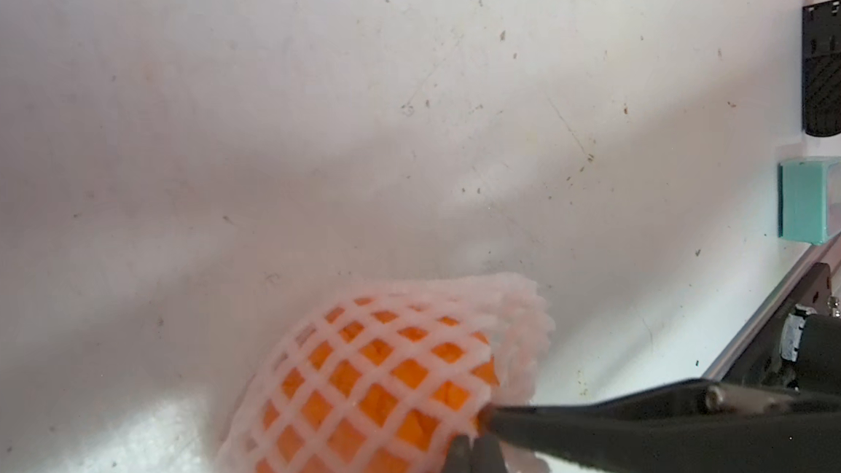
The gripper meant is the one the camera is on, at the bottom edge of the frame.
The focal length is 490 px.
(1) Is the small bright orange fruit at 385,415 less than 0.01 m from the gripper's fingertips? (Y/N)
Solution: N
